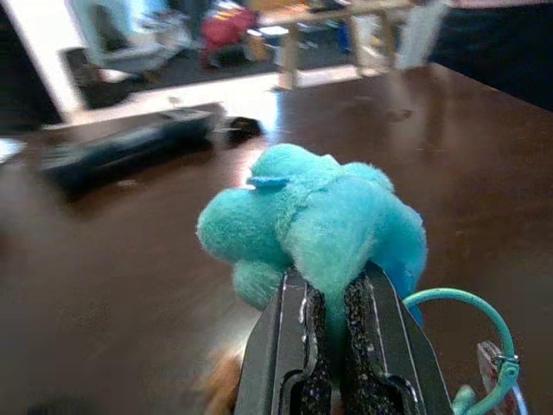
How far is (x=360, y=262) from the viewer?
0.09 m

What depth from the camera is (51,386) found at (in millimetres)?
206

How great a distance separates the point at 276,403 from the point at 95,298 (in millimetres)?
250

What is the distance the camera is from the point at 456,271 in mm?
239

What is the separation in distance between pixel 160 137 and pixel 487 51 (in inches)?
30.45

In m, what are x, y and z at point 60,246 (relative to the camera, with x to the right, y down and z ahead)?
(-0.211, 0.040, 0.332)

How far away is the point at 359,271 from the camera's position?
87mm

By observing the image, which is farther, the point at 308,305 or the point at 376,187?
the point at 376,187

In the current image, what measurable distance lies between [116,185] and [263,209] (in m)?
0.38

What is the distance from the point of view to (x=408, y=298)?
4.00 inches

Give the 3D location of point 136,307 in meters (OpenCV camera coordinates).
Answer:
(-0.104, 0.074, 0.252)

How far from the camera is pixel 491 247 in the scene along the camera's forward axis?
25.5 centimetres

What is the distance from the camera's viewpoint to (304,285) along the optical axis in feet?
0.28

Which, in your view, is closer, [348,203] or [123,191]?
[348,203]

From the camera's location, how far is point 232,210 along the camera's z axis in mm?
112

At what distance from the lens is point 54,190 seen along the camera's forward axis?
44.2 cm

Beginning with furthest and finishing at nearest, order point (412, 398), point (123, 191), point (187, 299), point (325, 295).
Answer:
point (123, 191) → point (187, 299) → point (325, 295) → point (412, 398)

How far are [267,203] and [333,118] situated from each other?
0.44 metres

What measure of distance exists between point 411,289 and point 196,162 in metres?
0.39

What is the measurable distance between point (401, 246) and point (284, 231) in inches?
1.30

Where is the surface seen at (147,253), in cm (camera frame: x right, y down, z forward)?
(-11.6, 4.2, 30.3)

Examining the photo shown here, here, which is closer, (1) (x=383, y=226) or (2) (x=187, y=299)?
(1) (x=383, y=226)

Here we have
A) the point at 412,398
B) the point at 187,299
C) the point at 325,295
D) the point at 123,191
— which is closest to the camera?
the point at 412,398
